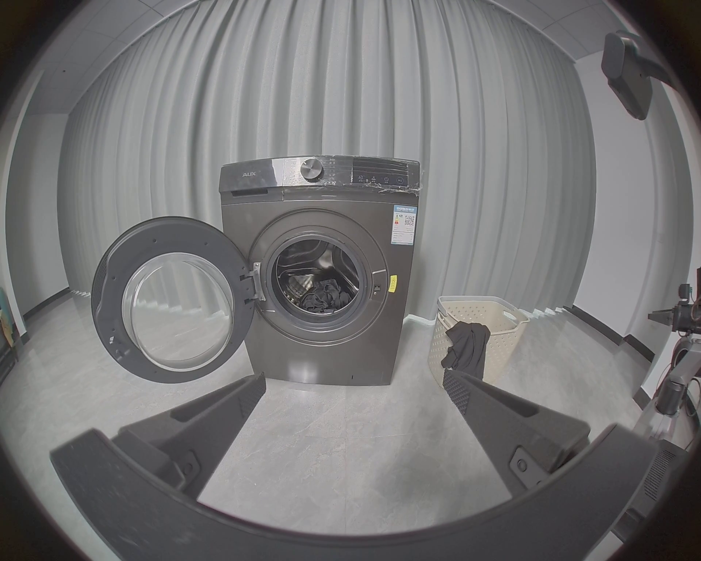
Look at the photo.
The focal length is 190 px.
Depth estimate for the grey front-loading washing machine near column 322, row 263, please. Roughly 84.5 centimetres
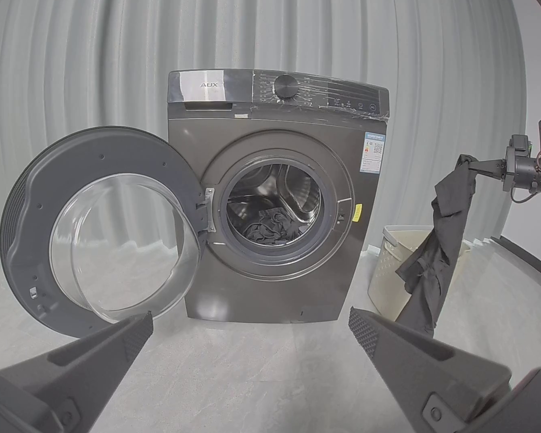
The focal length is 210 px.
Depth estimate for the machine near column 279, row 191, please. Roughly 86.5 centimetres
